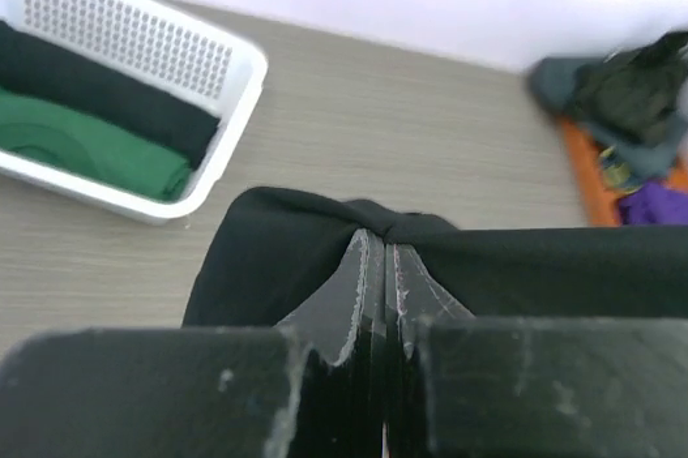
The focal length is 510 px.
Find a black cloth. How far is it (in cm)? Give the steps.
Location: (26, 65)
Endpoints: (81, 111), (101, 65)
Apparent span = √((101 − 81)² + (111 − 65)²) = 50 px
Real span ≈ 5.8 cm
Depth = focal length × real span / apparent span = 510 × 5.8 / 50 = 59.2 cm
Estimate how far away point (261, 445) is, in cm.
2.9
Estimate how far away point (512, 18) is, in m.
0.902
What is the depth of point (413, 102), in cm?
85.5
